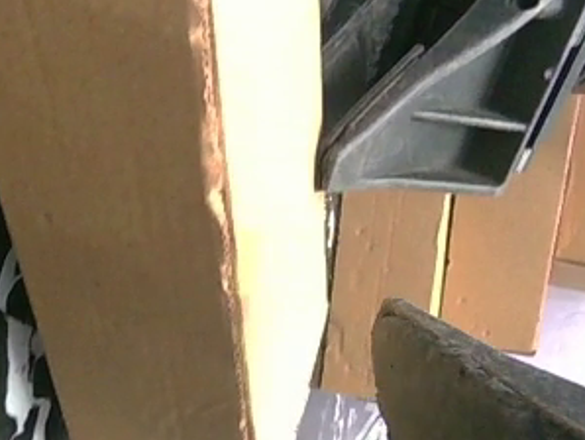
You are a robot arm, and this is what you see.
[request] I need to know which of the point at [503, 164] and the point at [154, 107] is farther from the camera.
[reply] the point at [503, 164]
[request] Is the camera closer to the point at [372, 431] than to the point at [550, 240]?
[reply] no
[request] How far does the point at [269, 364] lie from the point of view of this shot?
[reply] ~17.7cm
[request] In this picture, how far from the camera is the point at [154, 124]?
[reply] ~12.3cm
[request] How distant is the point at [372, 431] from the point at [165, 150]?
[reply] ~67.8cm
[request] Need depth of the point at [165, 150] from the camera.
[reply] ~12.6cm
